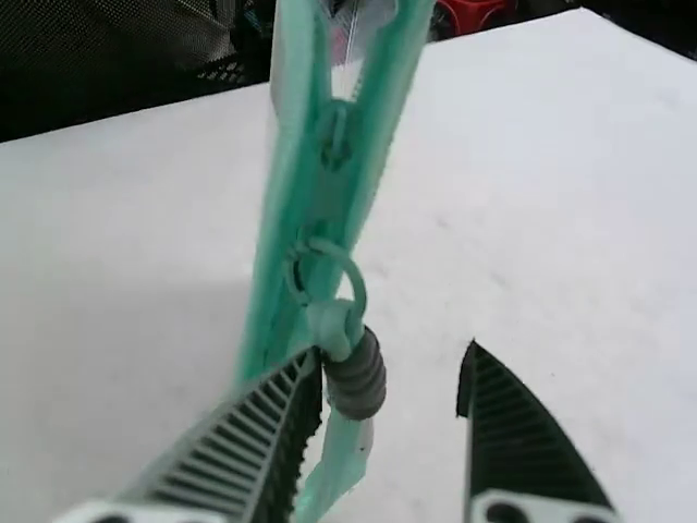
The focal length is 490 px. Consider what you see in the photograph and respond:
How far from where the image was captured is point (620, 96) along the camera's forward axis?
497mm

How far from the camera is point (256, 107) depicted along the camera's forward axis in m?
0.457

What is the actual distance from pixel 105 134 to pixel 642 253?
43.1 centimetres

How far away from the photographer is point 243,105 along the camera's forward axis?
0.459 metres

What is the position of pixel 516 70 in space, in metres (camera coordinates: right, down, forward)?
(0.178, -0.206, 0.527)

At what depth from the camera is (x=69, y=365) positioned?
0.271m

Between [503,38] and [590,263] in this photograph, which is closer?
[590,263]

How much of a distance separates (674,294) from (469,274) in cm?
13.1

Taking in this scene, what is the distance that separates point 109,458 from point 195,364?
6.0 cm

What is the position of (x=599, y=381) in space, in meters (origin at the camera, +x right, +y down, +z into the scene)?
(0.138, 0.066, 0.273)

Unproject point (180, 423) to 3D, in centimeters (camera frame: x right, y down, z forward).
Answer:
(-8.6, 8.1, 24.9)

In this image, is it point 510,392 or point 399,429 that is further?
point 399,429

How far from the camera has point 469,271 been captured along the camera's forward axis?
32.7 cm

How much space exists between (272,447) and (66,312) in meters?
0.253

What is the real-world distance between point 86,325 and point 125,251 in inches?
2.38

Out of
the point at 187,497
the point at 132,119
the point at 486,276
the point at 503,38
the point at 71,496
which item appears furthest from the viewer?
the point at 503,38

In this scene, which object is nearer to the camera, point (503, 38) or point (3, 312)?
point (3, 312)

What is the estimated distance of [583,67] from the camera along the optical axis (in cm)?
53.8

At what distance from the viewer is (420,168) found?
40.3cm

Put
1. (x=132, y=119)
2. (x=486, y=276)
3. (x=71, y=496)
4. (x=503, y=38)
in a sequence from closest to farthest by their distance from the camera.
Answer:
(x=71, y=496) < (x=486, y=276) < (x=132, y=119) < (x=503, y=38)

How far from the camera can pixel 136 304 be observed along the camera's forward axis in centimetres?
30.0

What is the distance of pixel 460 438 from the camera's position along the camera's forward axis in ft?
0.817

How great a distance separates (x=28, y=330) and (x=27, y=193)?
134 millimetres
